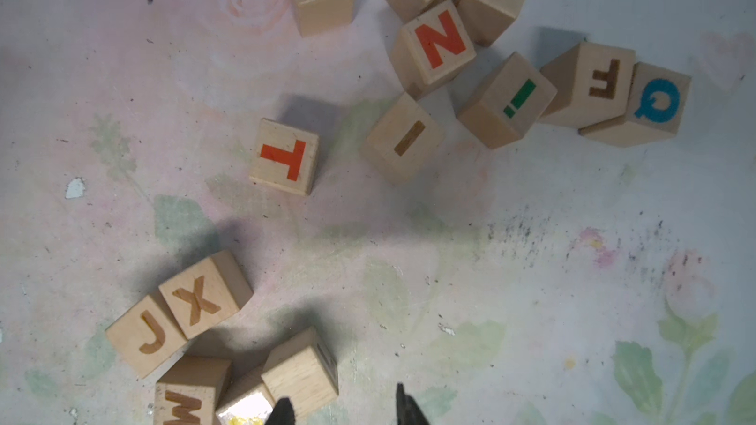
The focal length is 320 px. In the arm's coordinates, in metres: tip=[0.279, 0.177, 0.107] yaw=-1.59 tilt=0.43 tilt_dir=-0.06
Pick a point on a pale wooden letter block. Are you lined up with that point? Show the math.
Pale wooden letter block: at (404, 140)
Spot straight below the gripper: (341, 309)
Gap right in the image ≈ 0.029 m
Gap up in the image ≈ 0.089 m
Image right, in the arm's axes = (cos(yaw), sin(yaw)) = (cos(-1.59), sin(-1.59)) = (-0.019, -1.000)
Image up, in the arm's axes = (-sin(yaw), cos(yaw)) = (1.000, -0.019)
Move = gap right × image right + gap up × image up = 0.029 × (-0.019, -1.000) + 0.089 × (1.000, -0.019) = (0.088, -0.031) m
Goal = tip + move = (0.279, 0.177) + (0.088, -0.031) = (0.367, 0.146) m
Length of the move = √(0.088² + (-0.031)²) = 0.093 m
Lined up (within 0.02 m)? 0.093 ≥ 0.02, so no
